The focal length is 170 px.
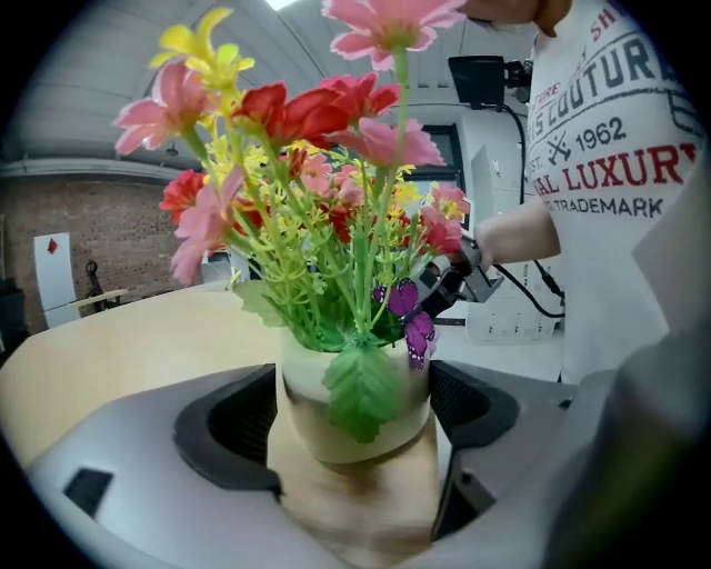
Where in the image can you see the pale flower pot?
[304, 422]

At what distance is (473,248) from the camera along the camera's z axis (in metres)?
0.175

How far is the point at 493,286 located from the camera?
193 mm

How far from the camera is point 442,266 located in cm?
17.5

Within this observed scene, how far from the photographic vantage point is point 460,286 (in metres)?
0.192

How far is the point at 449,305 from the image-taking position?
224mm

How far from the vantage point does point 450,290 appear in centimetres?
21.5

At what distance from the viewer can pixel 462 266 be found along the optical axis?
0.601ft
